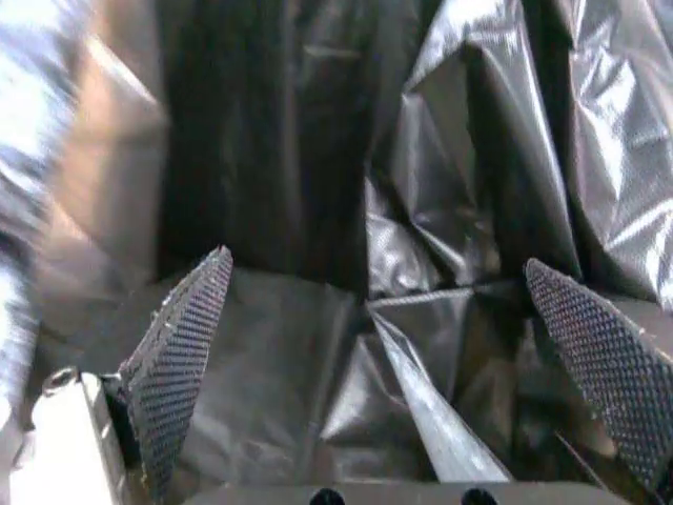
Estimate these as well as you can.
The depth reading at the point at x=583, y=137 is one hundred twenty-seven millimetres.
